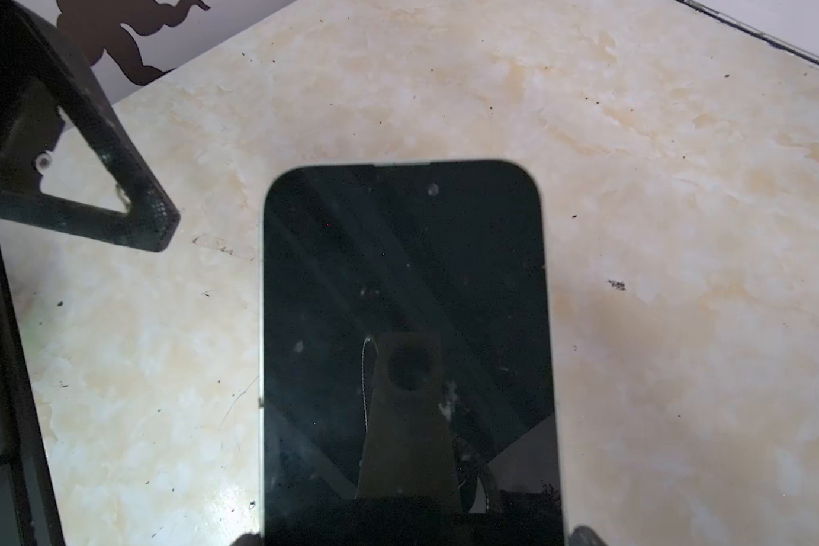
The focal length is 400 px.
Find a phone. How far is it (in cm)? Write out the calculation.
Position in the image: (414, 536)
Edge pixels: (263, 430), (554, 428)
Size in the image = sqrt((554 - 263)^2 + (430 - 428)^2) = 291 px
Physical size ≈ 6.9 cm
Depth = focal length * physical size / size in the image = 400 * 6.9 / 291 = 9.5 cm
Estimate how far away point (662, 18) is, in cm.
41.1
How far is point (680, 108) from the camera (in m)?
0.36
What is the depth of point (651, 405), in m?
0.26
